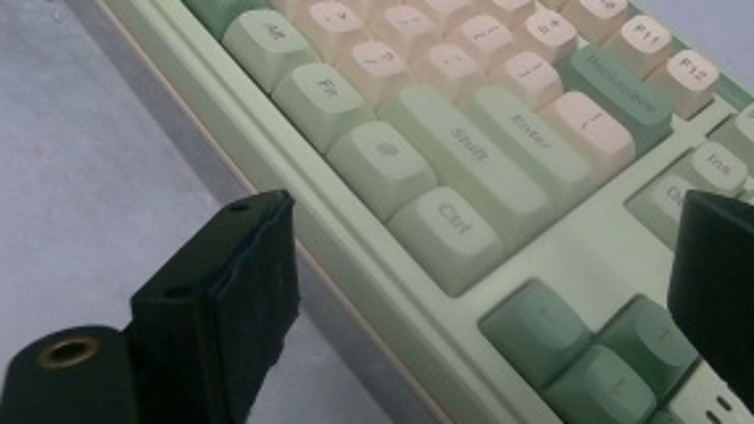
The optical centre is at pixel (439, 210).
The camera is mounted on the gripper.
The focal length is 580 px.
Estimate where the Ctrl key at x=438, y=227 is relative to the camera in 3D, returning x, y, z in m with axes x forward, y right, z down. 0.126, 0.000, 0.004
